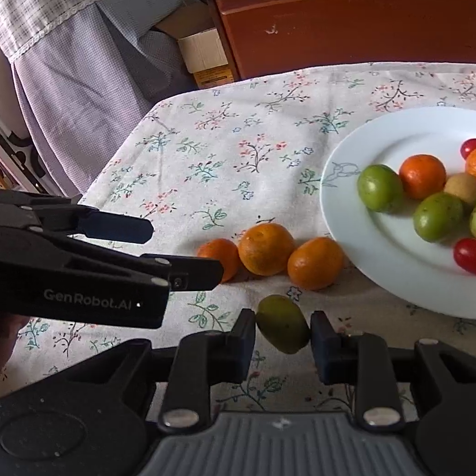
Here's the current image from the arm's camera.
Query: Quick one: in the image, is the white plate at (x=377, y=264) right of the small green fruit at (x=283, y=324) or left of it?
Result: right
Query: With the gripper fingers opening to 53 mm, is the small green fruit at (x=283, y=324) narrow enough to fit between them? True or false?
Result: True
